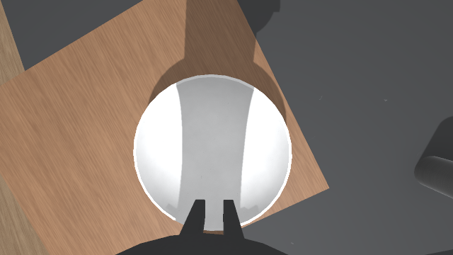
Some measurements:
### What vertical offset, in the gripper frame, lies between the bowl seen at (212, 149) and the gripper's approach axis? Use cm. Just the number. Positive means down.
-1.6

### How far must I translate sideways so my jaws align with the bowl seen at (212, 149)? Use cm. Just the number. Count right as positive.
-0.7

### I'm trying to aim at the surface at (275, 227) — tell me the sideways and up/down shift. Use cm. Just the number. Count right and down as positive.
+8.5, +9.9

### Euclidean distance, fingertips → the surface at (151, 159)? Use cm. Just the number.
16.4

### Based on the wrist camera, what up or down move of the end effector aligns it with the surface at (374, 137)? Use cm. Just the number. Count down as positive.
-3.4

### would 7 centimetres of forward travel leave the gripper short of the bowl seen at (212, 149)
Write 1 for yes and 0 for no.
1

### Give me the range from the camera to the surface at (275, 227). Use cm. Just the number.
33.3

